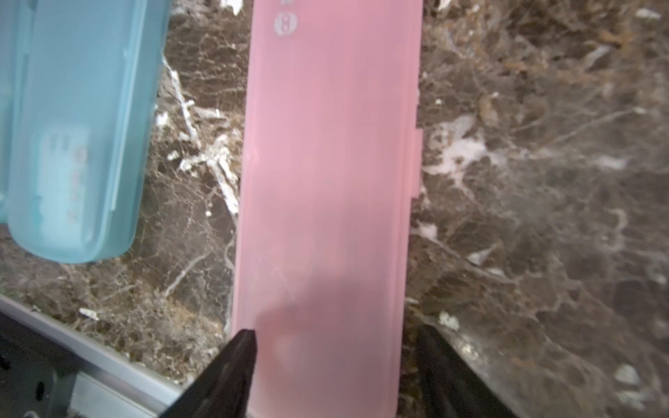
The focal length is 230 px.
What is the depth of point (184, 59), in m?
0.135
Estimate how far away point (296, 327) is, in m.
0.114
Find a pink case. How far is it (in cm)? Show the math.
Position in the image: (333, 140)
Edge pixels: (241, 202), (409, 214)
Span in pixels = √((409 − 241)² + (214 − 202)²) = 168 px
Actual span ≈ 8.5 cm
Depth = focal length × actual span / span in pixels = 230 × 8.5 / 168 = 11.6 cm
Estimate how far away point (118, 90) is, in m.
0.123
